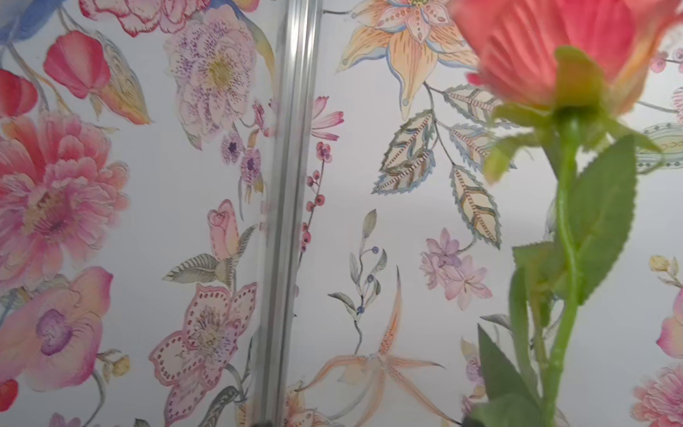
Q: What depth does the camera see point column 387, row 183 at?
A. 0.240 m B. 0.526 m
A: B. 0.526 m
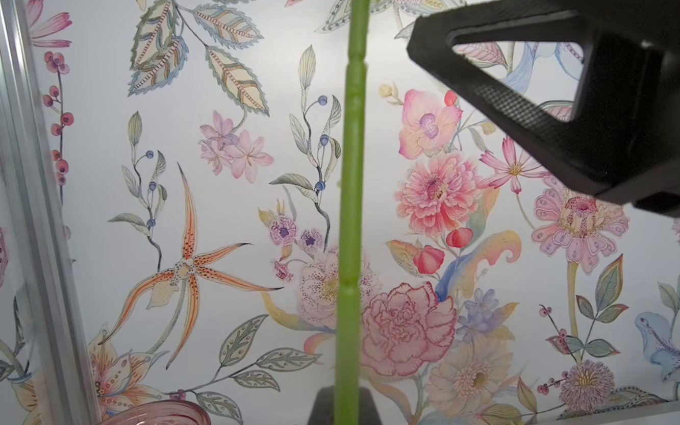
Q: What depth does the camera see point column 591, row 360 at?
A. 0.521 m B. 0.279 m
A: A. 0.521 m
